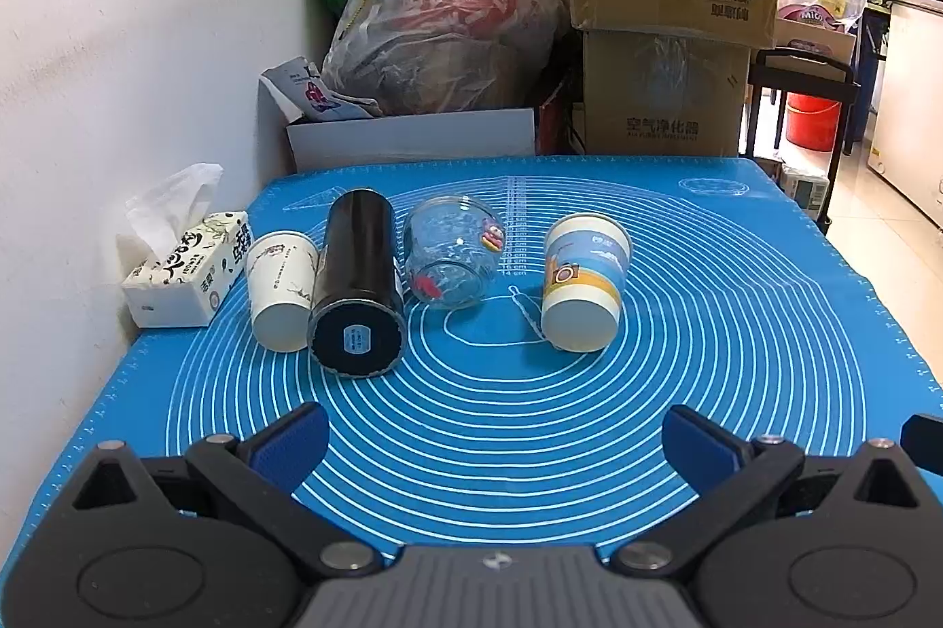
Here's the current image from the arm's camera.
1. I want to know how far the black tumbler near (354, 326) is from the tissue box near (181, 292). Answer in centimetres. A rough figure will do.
approximately 19cm
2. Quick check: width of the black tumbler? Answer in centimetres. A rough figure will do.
approximately 6cm
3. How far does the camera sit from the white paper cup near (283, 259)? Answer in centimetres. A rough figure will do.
approximately 37cm
